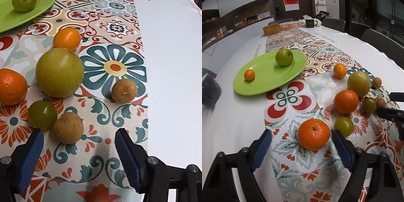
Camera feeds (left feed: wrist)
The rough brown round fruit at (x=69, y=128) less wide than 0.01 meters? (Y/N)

N

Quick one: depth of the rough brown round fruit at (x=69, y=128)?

The depth is 0.120 meters.

